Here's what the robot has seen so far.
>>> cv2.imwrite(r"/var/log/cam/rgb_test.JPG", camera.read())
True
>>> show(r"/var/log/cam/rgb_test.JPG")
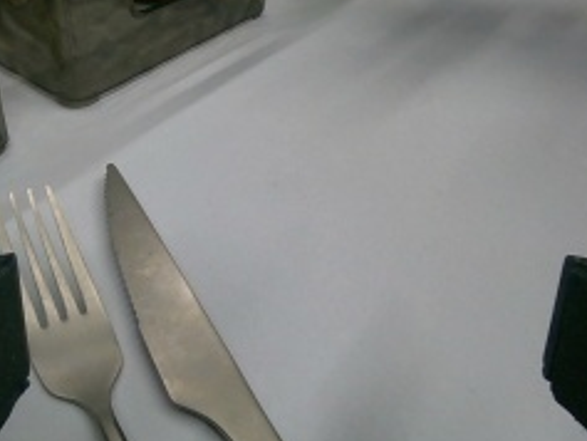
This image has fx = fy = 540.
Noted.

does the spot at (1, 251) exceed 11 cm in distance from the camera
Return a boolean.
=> true
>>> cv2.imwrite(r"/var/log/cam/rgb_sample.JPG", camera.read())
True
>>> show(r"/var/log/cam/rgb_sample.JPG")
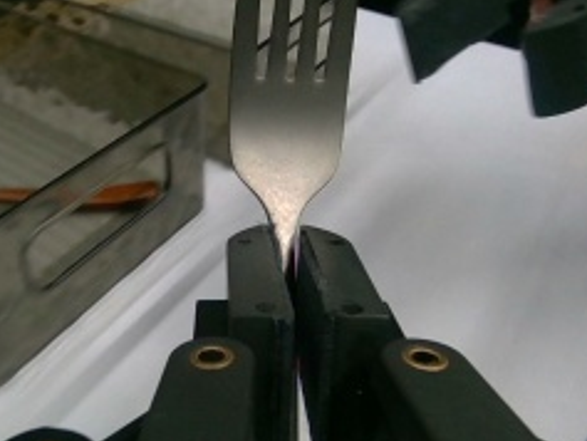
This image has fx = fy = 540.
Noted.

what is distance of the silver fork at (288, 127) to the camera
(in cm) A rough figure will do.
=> 14
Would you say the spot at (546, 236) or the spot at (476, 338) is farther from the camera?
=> spot at (546, 236)
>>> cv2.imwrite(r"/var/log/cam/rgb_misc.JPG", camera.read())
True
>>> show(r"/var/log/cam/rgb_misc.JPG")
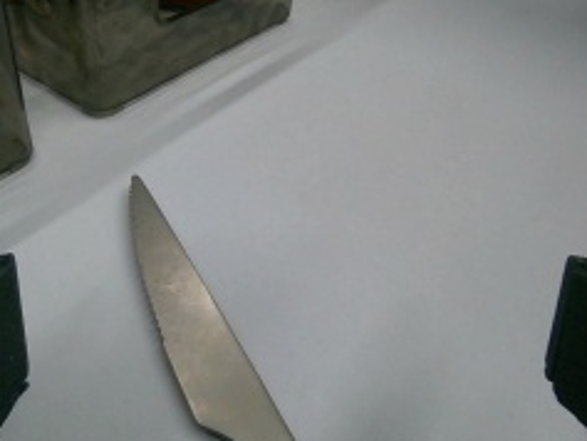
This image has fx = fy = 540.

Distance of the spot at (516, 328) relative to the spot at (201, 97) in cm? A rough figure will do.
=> 16
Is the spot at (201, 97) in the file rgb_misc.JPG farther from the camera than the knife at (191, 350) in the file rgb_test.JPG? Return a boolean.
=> true
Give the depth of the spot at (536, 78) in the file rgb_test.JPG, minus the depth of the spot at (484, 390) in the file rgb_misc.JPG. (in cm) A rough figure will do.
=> 16
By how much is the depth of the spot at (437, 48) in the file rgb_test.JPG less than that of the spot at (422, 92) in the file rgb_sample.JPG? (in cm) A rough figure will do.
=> 9
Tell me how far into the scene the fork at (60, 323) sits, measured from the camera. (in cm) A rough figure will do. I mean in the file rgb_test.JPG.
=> 15
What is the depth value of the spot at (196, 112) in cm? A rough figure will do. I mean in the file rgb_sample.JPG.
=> 25
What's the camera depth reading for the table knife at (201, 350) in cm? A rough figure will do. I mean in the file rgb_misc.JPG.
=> 15
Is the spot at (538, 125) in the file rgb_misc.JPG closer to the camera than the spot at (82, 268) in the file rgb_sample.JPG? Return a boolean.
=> false
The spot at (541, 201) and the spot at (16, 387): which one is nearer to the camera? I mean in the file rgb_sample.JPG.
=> spot at (16, 387)
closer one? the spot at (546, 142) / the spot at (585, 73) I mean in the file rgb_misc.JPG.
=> spot at (546, 142)
